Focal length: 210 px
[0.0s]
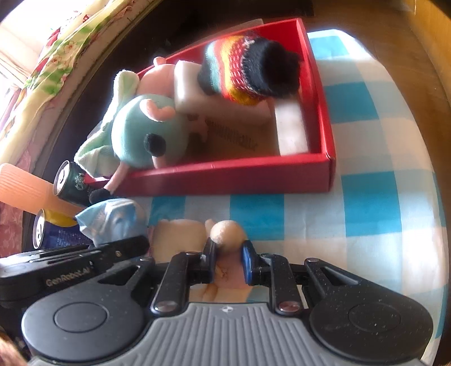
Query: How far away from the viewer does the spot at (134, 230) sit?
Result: 6.2 inches.
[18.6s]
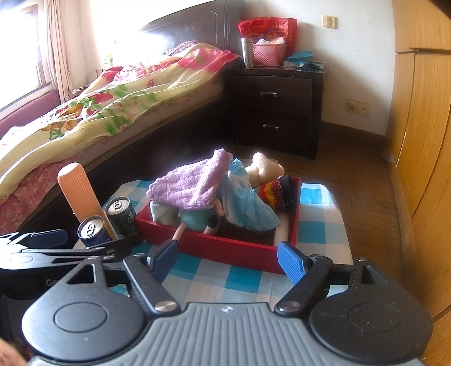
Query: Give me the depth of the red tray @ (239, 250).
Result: 11.9 inches.
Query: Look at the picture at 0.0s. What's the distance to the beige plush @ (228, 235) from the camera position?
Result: 4.9 inches.
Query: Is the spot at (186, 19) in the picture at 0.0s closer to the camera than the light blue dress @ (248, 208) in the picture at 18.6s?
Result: No.
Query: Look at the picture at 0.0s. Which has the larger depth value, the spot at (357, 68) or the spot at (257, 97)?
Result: The spot at (357, 68).
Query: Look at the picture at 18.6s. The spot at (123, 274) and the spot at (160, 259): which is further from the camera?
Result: The spot at (160, 259).
